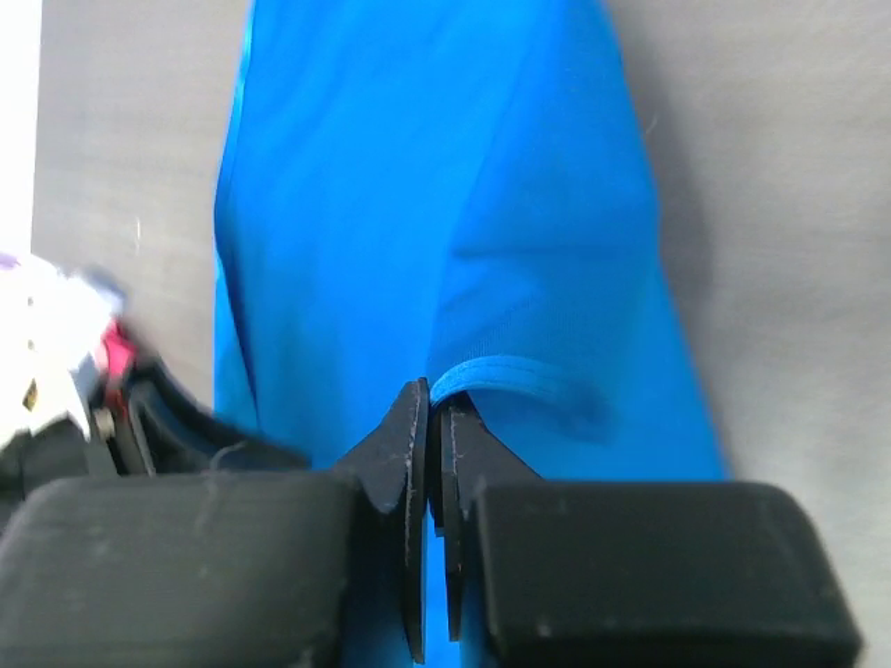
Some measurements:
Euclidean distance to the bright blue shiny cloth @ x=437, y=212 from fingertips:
17 centimeters
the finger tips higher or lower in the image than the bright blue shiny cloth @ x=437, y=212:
lower
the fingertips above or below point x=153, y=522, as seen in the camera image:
above
